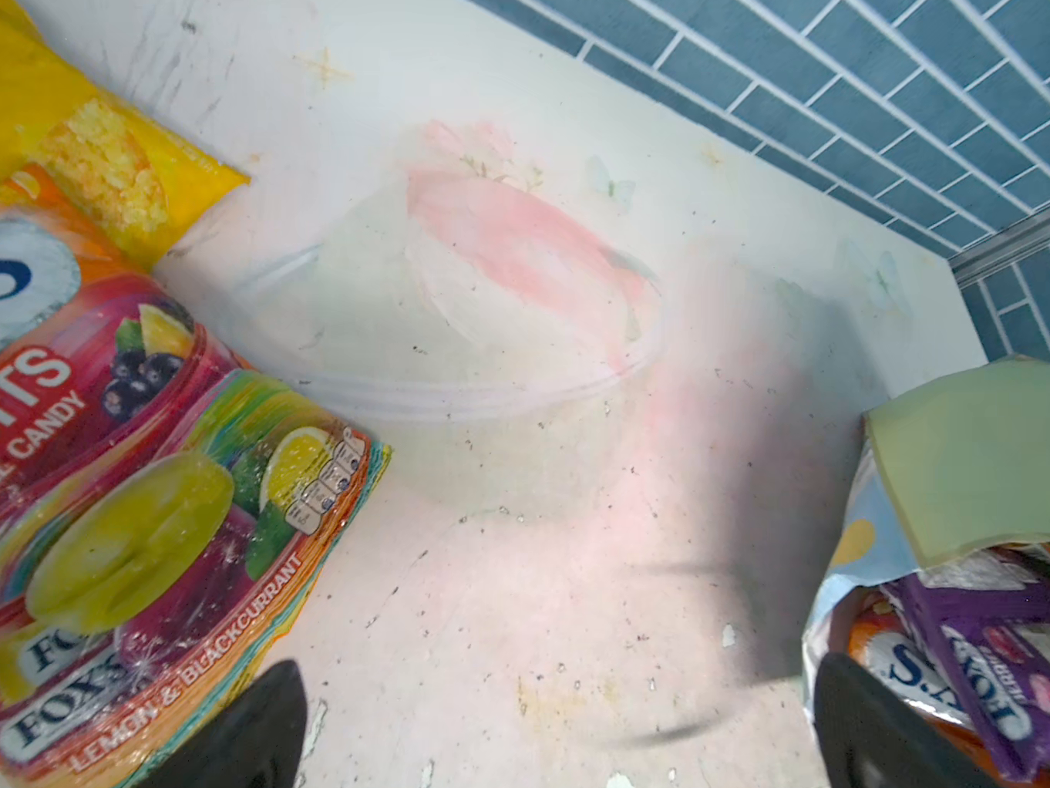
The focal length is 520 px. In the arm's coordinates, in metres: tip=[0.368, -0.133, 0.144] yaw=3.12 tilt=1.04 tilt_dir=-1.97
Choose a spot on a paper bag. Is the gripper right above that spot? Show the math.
Paper bag: at (1038, 458)
Where the gripper would land: (365, 672)
Gap right in the picture ≈ 0.245 m
Gap up in the picture ≈ 0.075 m
Picture right, in the arm's axes = (cos(yaw), sin(yaw)) = (cos(3.12), sin(3.12)) = (-1.000, 0.022)
Picture up, in the arm's axes = (-sin(yaw), cos(yaw)) = (-0.022, -1.000)
Move = gap right * picture right + gap up * picture up = 0.245 * (-1.000, 0.022) + 0.075 * (-0.022, -1.000) = (-0.247, -0.070) m
Target = tip + move = (0.368, -0.133) + (-0.247, -0.070) = (0.121, -0.203) m
Distance to move = sqrt((-0.247)^2 + (-0.070)^2) = 0.257 m
Lined up (within 0.02 m)? 0.257 >= 0.02, so no
